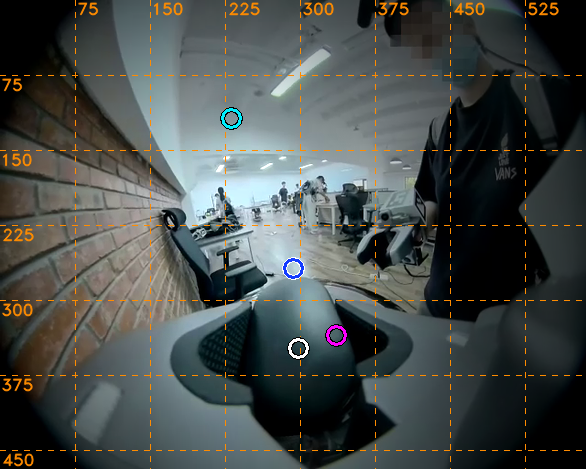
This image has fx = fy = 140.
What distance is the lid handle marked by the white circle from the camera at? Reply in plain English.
Close to 7 centimetres.
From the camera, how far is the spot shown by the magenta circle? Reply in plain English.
Roughly 8 centimetres from the viewpoint.
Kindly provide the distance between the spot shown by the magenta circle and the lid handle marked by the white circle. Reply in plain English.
I'd say 3 centimetres.
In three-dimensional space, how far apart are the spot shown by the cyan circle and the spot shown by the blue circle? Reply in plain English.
Around 317 centimetres.
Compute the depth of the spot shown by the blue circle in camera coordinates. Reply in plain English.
Somewhere near 214 centimetres.
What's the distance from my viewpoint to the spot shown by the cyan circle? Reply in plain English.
Looks like 219 centimetres.
